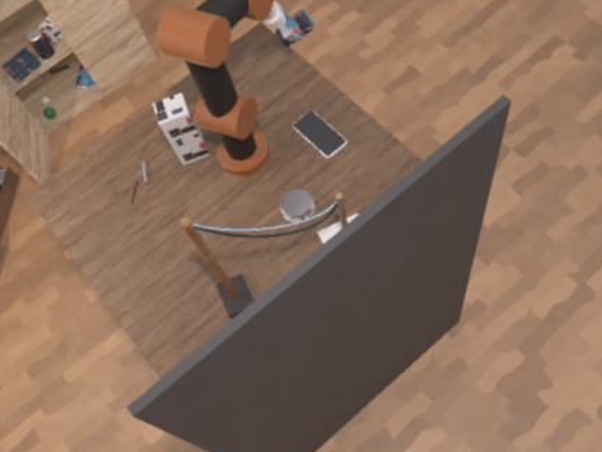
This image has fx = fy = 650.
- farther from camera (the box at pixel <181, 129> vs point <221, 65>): The box at pixel <181, 129>
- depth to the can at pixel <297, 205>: 161 cm
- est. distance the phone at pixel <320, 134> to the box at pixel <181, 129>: 36 cm
